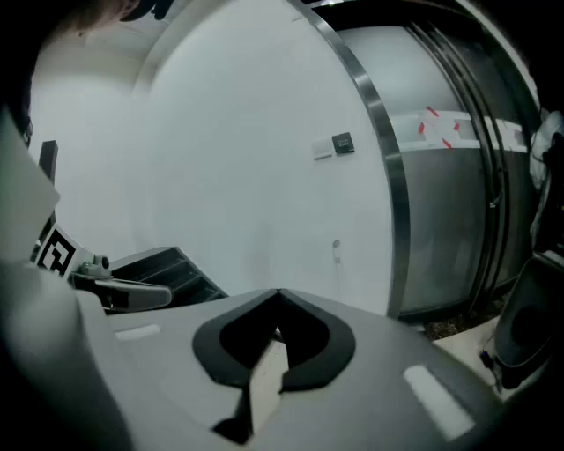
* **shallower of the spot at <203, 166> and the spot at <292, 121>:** the spot at <292, 121>
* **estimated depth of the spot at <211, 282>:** 123.0 centimetres
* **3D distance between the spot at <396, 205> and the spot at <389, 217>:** 6.3 centimetres
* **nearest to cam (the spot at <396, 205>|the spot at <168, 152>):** the spot at <396, 205>
